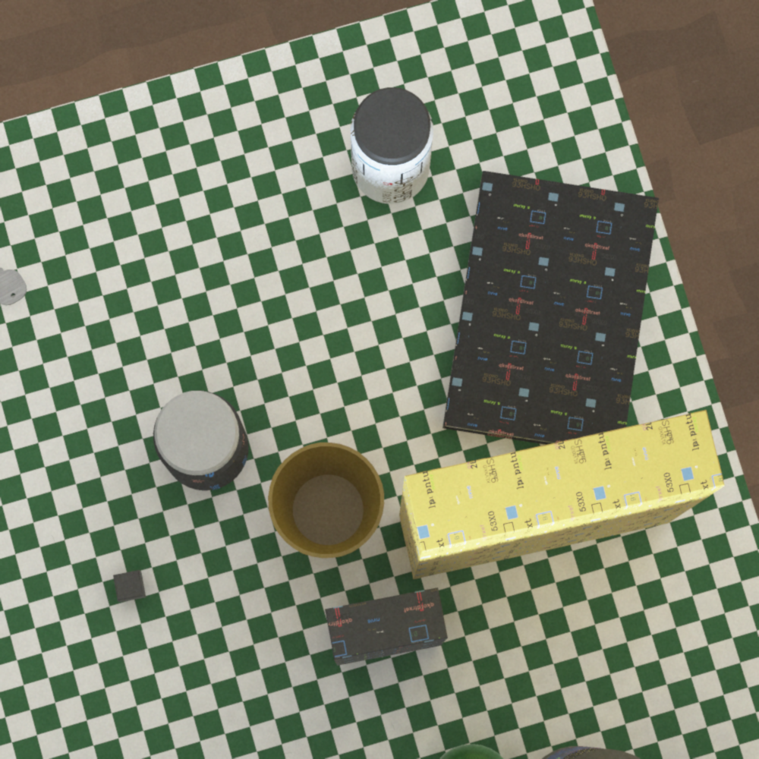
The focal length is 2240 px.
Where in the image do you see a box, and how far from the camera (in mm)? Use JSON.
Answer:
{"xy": [386, 626], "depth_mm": 1619}

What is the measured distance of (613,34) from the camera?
2.701m

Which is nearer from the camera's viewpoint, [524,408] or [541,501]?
[541,501]

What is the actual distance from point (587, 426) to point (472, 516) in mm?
303

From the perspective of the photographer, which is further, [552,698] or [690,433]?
[552,698]

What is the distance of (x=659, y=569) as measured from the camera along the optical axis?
5.884ft

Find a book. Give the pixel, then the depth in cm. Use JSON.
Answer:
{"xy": [550, 310], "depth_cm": 180.4}

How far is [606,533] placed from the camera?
175.0cm

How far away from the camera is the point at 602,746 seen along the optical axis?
5.814 ft

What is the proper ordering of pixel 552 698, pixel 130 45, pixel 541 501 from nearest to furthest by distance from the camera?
pixel 541 501
pixel 552 698
pixel 130 45

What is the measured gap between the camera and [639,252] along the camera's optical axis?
71.31 inches

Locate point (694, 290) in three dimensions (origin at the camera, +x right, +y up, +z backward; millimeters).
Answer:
(374, 106, -2654)

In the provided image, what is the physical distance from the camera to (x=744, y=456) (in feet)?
8.609

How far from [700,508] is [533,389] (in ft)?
0.545

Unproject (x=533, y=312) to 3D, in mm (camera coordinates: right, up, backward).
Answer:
(124, 54, -1803)

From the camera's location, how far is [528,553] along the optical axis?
1.790 metres

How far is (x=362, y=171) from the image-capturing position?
1.763 metres

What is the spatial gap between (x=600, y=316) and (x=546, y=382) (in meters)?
0.070

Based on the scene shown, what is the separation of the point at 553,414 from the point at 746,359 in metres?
0.901
